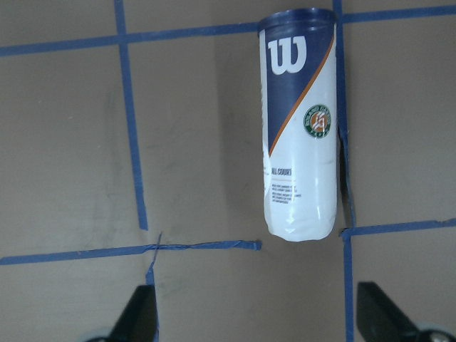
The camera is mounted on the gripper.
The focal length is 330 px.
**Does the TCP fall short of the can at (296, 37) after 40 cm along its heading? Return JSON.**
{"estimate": false}

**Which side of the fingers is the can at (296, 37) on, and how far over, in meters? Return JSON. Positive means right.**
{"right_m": 0.047}

